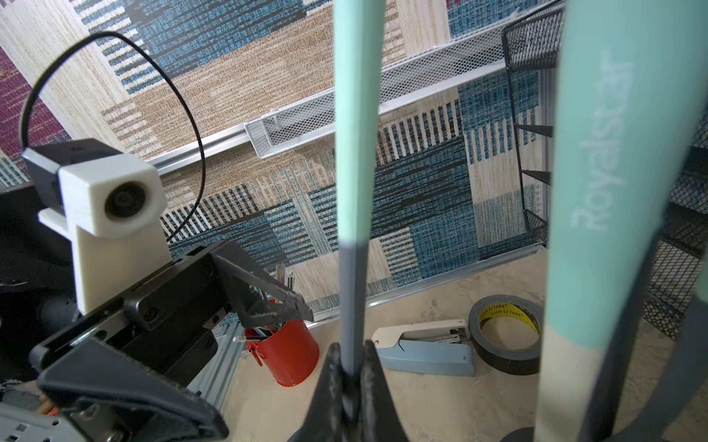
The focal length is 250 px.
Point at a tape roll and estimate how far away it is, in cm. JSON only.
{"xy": [510, 361], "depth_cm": 33.1}
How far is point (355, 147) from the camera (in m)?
0.060
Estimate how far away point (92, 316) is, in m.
0.138
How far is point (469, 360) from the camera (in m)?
0.344
